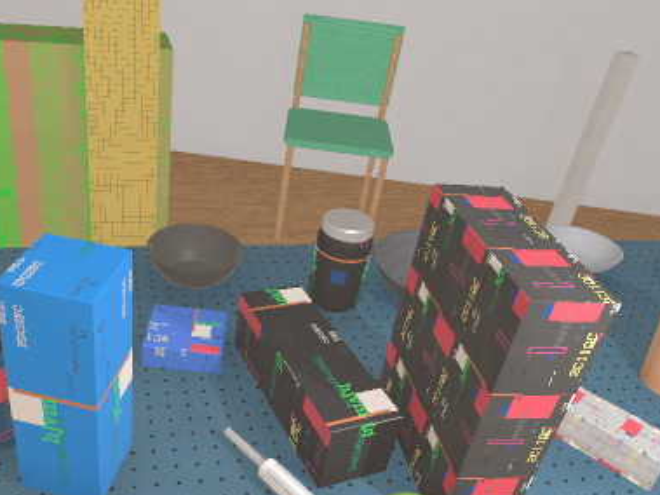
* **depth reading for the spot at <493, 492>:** 51.9 centimetres.
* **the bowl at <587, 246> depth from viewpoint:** 102.4 centimetres.
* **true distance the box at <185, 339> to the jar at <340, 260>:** 20.0 centimetres.
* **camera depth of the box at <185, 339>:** 64.9 centimetres.
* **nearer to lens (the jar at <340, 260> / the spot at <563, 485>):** The spot at <563, 485>.
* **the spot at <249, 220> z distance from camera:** 294.9 centimetres.
